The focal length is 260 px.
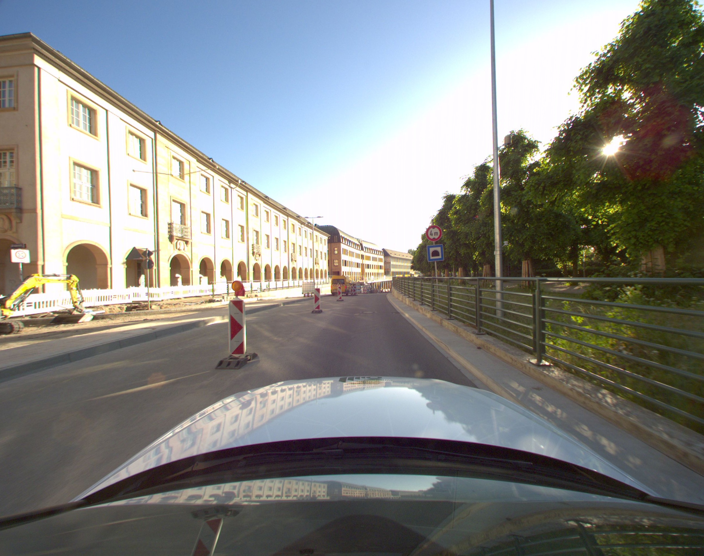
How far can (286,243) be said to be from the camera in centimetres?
4721

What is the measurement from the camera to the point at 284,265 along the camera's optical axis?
46188 mm

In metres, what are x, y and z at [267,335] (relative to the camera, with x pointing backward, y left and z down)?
(-7.21, 2.44, 1.60)

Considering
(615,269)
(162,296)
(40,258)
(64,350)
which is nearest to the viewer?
(64,350)

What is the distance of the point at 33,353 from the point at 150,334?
2.01 m

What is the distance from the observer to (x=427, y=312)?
33.2 feet

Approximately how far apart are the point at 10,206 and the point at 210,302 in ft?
33.8

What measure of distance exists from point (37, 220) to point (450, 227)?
26131 mm

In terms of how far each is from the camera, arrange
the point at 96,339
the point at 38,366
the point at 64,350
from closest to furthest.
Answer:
the point at 38,366, the point at 64,350, the point at 96,339

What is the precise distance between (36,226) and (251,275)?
858 inches

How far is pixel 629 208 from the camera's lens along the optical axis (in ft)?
30.8

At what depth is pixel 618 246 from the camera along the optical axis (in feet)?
30.8

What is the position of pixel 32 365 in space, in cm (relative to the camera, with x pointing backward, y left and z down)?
(-449, 554, 150)

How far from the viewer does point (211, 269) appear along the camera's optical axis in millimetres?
26996

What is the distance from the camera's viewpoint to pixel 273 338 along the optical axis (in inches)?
277

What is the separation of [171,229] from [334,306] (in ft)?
51.4

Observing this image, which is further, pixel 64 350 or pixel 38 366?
pixel 64 350

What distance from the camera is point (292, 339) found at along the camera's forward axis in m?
6.80

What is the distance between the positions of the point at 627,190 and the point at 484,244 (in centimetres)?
872

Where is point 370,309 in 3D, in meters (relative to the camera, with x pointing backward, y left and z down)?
(-14.11, -0.75, 1.74)

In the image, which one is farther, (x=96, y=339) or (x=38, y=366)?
(x=96, y=339)

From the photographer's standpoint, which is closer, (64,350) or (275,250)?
(64,350)

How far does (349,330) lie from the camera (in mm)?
8018
